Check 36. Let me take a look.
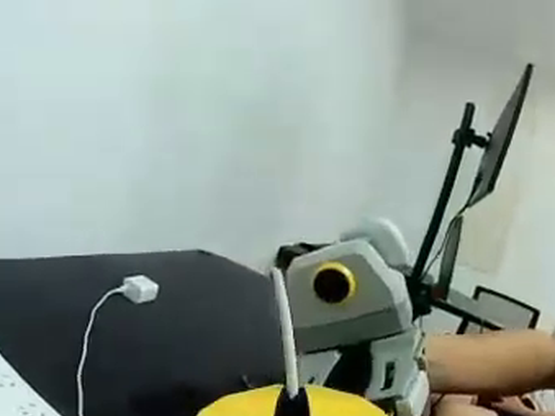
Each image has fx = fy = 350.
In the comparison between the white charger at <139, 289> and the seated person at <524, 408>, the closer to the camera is the white charger.
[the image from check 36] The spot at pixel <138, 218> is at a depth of 75.7 cm.
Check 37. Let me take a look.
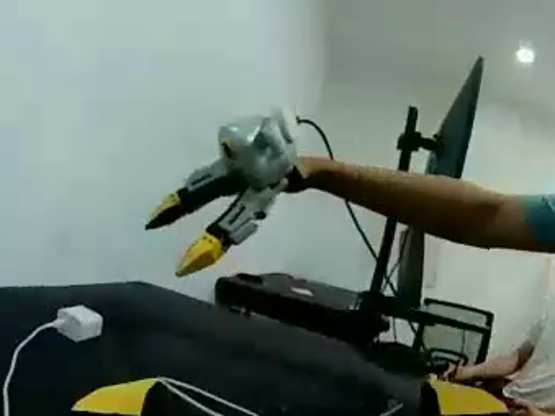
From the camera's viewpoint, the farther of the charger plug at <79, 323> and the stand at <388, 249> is the stand.
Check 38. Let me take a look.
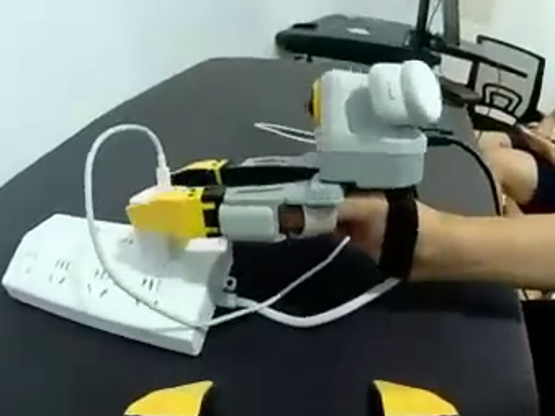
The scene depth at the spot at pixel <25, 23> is 37.9 cm.
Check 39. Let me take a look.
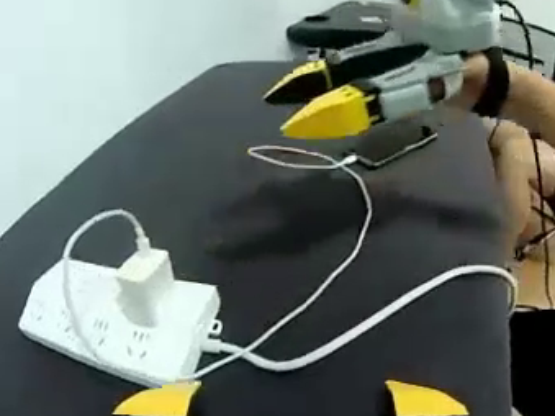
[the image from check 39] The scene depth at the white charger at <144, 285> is 23.8 cm.
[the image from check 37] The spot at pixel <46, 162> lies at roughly 47.9 cm from the camera.
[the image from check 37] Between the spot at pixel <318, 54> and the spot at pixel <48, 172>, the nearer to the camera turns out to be the spot at pixel <48, 172>.
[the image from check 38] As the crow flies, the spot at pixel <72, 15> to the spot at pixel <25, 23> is 10.5 cm.
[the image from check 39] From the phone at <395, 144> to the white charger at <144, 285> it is 41.3 cm.
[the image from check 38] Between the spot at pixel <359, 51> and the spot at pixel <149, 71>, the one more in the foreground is the spot at pixel <149, 71>.
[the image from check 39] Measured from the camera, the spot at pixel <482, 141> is 50.5 cm away.
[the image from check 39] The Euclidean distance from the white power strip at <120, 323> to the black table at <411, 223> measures 31.9 cm.
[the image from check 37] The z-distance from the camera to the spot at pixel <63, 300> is 46.6 cm.
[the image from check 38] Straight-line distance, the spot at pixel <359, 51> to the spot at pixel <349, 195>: 128.3 cm.
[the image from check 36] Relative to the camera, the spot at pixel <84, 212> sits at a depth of 61.8 cm.
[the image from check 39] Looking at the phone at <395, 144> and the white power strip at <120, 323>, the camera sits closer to the white power strip.
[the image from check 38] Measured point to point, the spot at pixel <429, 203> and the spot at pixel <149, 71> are 66.2 cm apart.
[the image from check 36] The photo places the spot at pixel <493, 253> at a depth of 215.5 cm.
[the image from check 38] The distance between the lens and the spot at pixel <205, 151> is 46.7 cm.
